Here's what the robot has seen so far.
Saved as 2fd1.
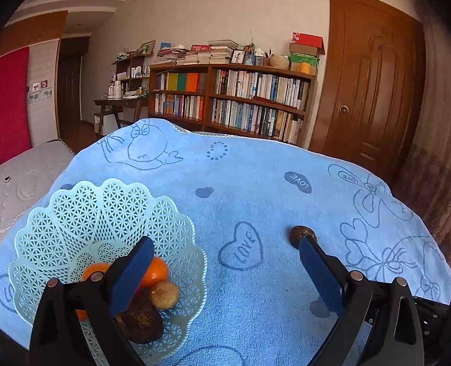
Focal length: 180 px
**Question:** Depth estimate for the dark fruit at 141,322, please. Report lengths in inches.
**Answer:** 3.9

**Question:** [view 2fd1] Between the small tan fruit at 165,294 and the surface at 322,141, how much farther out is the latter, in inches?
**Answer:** 45.9

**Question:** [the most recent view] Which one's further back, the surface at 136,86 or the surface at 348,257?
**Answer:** surface at 136,86

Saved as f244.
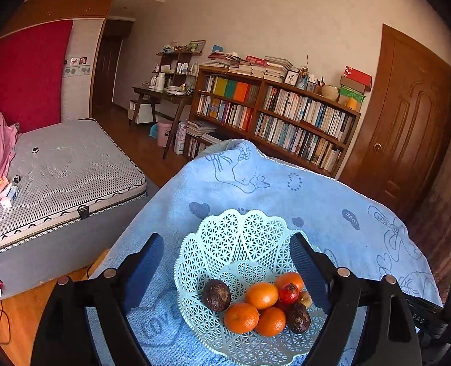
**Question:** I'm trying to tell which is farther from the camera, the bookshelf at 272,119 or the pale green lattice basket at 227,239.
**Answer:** bookshelf

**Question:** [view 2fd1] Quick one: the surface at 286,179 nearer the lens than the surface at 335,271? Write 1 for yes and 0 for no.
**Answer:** 0

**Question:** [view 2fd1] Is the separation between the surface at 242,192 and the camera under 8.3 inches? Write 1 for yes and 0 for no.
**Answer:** 0

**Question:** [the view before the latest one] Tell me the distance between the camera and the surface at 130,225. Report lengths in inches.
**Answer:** 8.1

